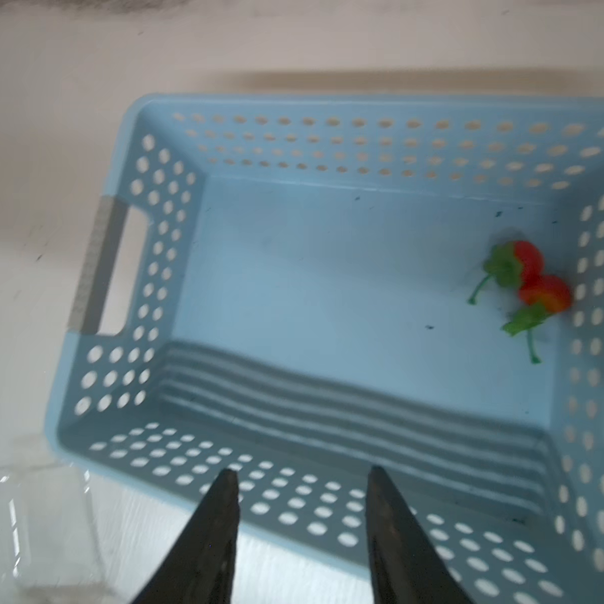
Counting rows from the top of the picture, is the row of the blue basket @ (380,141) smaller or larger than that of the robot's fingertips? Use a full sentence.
The row number is smaller for the blue basket @ (380,141).
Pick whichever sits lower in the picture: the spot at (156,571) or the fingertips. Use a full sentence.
In the picture, the spot at (156,571) appears lower than the fingertips.
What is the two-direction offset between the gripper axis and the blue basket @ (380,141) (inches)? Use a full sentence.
The alignment correction needed for the blue basket @ (380,141) in the gripper frame is 2.1 in right and 3.0 in up.
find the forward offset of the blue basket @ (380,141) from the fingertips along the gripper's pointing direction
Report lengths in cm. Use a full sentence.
The fingertips would come level with the blue basket @ (380,141) after a forward move of 16.5 cm.
